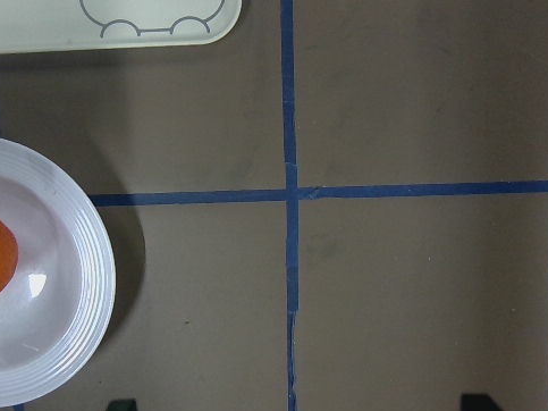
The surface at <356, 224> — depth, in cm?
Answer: 45.3 cm
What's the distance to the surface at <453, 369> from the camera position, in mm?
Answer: 473 mm
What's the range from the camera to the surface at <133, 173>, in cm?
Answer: 43.8 cm
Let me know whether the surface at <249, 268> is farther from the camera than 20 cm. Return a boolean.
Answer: true
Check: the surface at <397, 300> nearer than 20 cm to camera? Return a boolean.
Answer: false
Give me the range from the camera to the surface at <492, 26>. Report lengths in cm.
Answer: 43.7 cm
